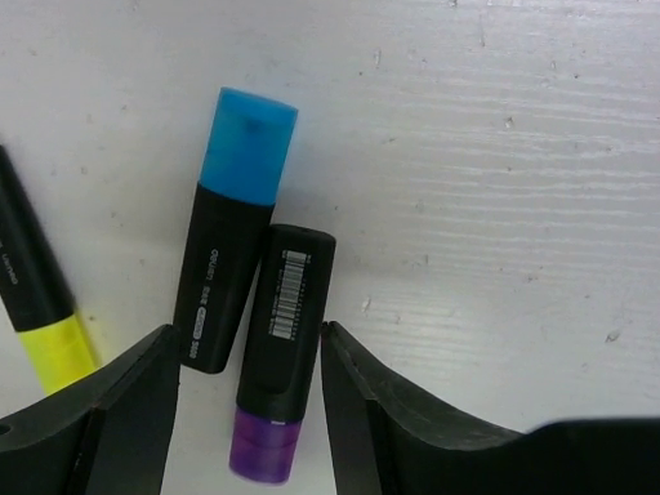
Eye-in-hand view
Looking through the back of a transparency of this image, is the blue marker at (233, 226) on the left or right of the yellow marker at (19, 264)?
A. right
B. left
B. left

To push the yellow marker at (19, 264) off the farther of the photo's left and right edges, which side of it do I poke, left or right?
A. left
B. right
A. left

